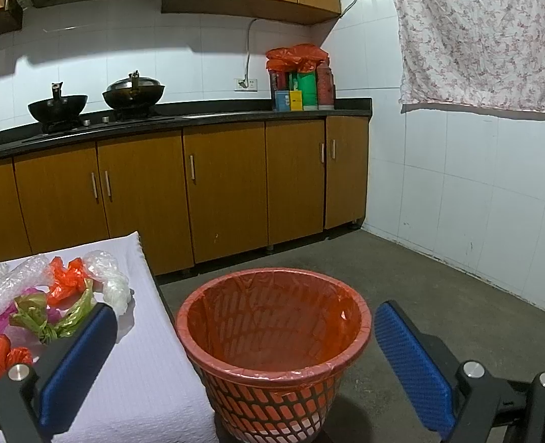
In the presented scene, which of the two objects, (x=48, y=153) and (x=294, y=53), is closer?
(x=48, y=153)

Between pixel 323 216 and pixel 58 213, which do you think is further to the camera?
pixel 323 216

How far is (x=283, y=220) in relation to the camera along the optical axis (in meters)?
1.69

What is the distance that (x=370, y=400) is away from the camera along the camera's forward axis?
2.553 feet

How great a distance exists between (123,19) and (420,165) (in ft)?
6.28

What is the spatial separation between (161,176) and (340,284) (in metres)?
1.02

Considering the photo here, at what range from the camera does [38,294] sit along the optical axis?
1.015 ft

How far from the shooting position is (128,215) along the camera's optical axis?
49.25 inches

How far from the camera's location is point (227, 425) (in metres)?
0.42

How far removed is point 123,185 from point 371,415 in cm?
124.7

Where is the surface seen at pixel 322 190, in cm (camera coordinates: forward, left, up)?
(176.5, -28.5, 17.5)

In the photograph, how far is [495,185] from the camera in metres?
1.20

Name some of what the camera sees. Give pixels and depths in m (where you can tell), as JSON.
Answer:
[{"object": "orange lined trash basket", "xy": [273, 345], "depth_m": 0.579}, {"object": "hanging floral cloth", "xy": [503, 0]}]

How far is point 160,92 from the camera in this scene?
137.3 centimetres

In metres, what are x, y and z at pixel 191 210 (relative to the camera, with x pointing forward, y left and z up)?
(1.402, 0.372, 0.050)

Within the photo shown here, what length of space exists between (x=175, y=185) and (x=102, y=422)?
1184 millimetres

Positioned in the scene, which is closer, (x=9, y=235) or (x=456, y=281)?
(x=9, y=235)

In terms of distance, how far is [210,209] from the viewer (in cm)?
144.8
